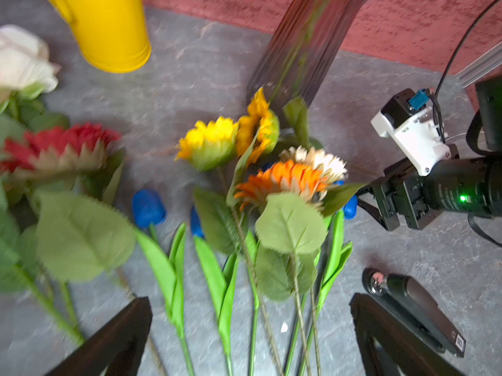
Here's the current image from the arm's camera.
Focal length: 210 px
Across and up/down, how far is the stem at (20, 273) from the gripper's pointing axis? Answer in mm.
Left 217 mm, down 69 mm.
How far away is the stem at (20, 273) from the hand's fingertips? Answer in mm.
241 mm.
